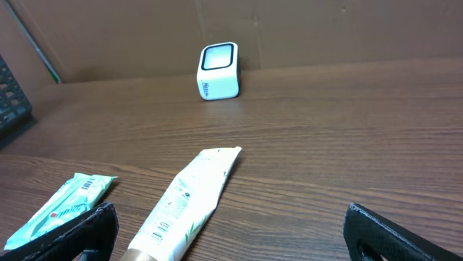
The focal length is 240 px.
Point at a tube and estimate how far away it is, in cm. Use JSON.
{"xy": [185, 206], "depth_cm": 27.2}
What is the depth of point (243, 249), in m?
0.250
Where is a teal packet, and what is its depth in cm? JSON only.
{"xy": [77, 195], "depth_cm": 33.2}
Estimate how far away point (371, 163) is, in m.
0.306
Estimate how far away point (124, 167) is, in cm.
40.4
